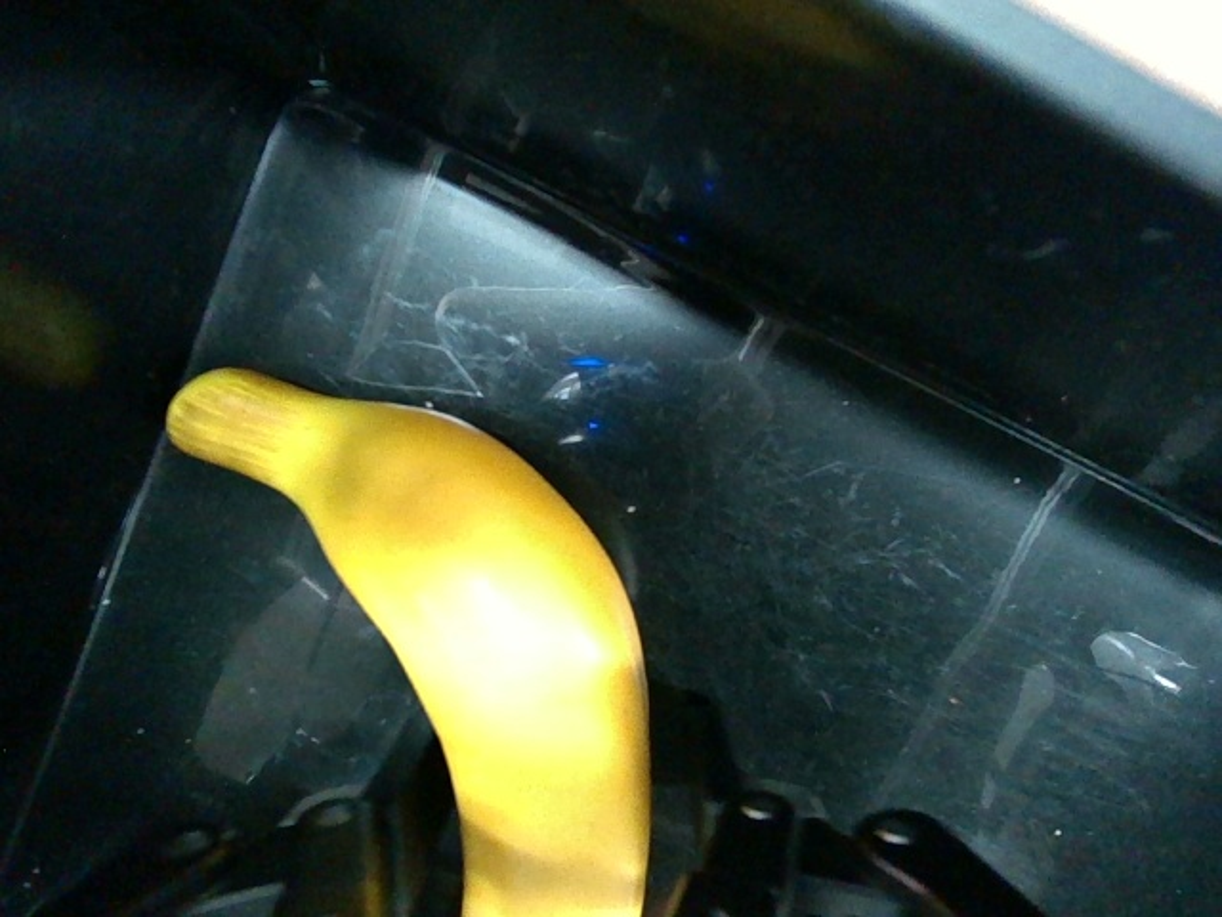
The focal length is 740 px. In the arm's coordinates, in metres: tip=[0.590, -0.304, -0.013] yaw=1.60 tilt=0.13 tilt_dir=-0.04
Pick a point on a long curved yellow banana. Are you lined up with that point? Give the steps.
Long curved yellow banana: at (485, 581)
Going straight down, the gripper lands at: (570, 746)
Gap right in the picture ~ -0.008 m
Gap up in the picture ~ 0.054 m
Picture right, in the arm's axes = (cos(yaw), sin(yaw)) = (cos(1.60), sin(1.60)) = (-0.029, 1.000)
Picture up, in the arm's axes = (-sin(yaw), cos(yaw)) = (-1.000, -0.029)
Move = gap right * picture right + gap up * picture up = -0.008 * (-0.029, 1.000) + 0.054 * (-1.000, -0.029) = (-0.054, -0.010) m
Goal = tip + move = (0.590, -0.304) + (-0.054, -0.010) = (0.536, -0.314) m
Distance to move = sqrt((-0.054)**2 + (-0.010)**2) = 0.055 m
Lined up (within 0.02 m)? 0.055 >= 0.02, so no
